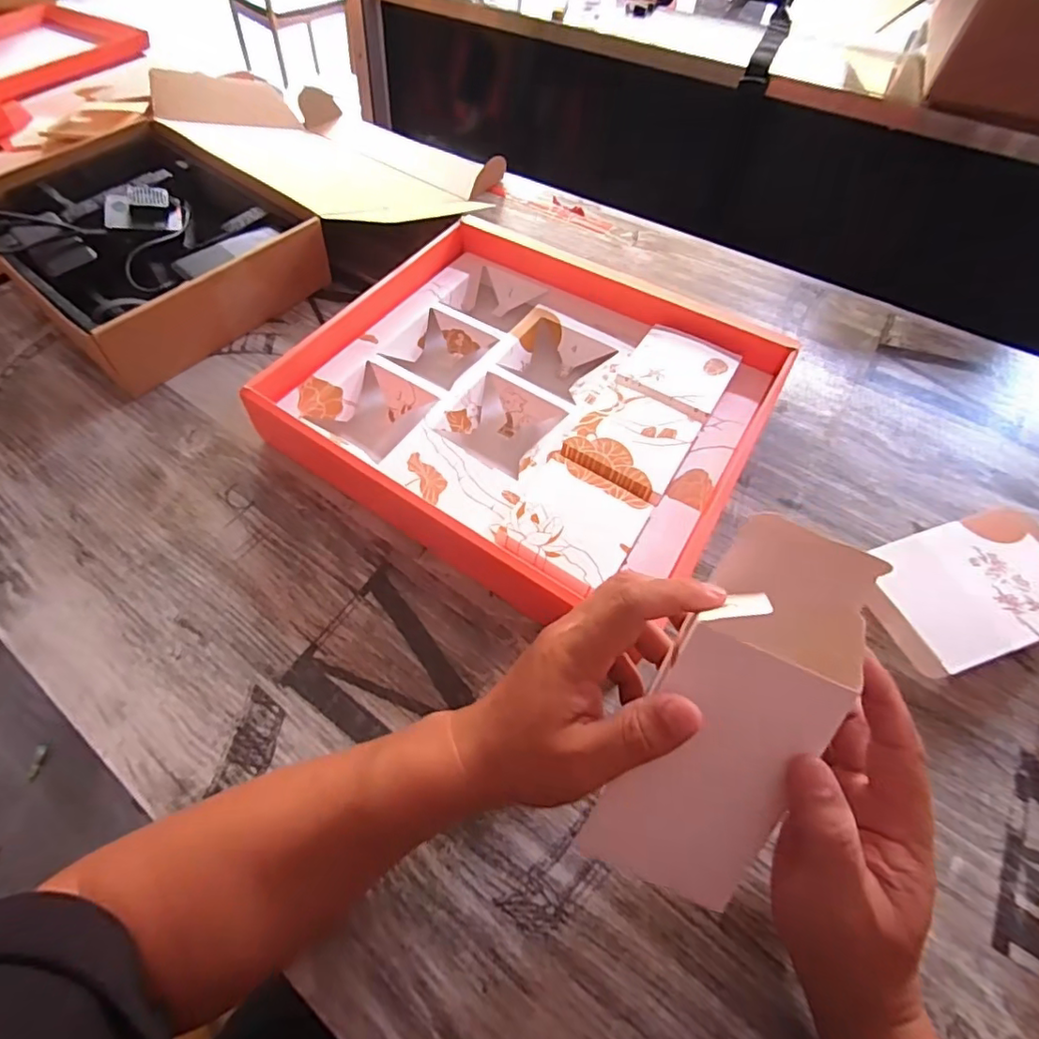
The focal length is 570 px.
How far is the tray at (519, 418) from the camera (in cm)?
53.0
